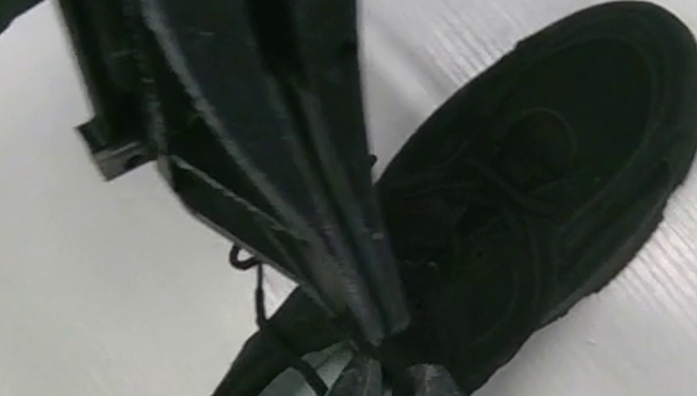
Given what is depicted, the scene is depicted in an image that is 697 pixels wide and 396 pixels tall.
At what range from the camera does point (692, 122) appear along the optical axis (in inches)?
11.84

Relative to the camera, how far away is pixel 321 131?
20.3 centimetres

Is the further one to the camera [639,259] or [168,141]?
[639,259]

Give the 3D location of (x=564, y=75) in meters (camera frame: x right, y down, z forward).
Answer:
(0.089, -0.050, 0.316)

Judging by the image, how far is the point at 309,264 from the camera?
0.735ft

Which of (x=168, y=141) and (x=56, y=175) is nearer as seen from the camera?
(x=168, y=141)

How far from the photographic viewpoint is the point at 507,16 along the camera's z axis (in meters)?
0.368

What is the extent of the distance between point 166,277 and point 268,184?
0.753 feet

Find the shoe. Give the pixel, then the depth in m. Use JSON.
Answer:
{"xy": [553, 195], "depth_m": 0.297}

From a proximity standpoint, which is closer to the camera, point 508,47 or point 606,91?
point 606,91

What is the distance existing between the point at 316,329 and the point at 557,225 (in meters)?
0.100

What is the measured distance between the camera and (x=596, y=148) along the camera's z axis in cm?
30.0

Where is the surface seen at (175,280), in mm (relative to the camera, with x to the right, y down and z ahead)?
(-90, 44, 410)

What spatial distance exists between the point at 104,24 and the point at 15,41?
315 mm

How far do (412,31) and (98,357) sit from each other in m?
0.239

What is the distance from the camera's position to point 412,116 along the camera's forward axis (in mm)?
377

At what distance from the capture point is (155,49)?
0.629 feet

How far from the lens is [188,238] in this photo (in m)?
0.411
